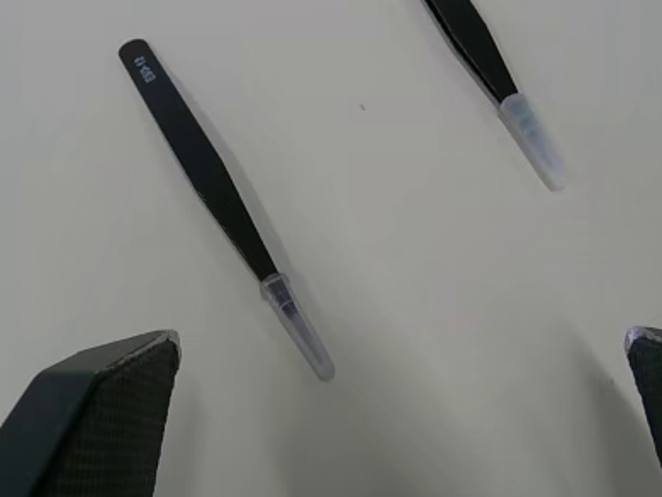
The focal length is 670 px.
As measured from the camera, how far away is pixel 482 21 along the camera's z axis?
16.7 centimetres

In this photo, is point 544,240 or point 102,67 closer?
point 544,240

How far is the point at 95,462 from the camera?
0.226 ft

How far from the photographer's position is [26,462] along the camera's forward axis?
6.1 cm

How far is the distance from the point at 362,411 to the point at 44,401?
63mm

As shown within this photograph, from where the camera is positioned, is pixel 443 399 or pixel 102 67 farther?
pixel 102 67

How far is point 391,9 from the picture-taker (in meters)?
0.180

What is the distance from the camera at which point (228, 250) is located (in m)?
0.143

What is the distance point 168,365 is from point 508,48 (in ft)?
0.377

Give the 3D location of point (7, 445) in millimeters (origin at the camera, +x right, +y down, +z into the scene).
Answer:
(-31, 19, 63)

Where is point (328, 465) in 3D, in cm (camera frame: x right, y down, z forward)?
(0.0, 3.8, 11.5)

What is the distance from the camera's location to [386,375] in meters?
0.122

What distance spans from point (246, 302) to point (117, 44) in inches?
3.86

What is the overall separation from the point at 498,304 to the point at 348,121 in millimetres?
59

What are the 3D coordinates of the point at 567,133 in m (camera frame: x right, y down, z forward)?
(0.052, -0.025, 0.145)

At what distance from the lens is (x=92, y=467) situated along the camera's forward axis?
6.8cm

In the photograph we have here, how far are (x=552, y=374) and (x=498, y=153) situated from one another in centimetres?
5.2

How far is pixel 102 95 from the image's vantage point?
180 millimetres

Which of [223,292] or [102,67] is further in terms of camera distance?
[102,67]

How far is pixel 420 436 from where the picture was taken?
0.376ft

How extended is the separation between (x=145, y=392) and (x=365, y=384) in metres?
0.046
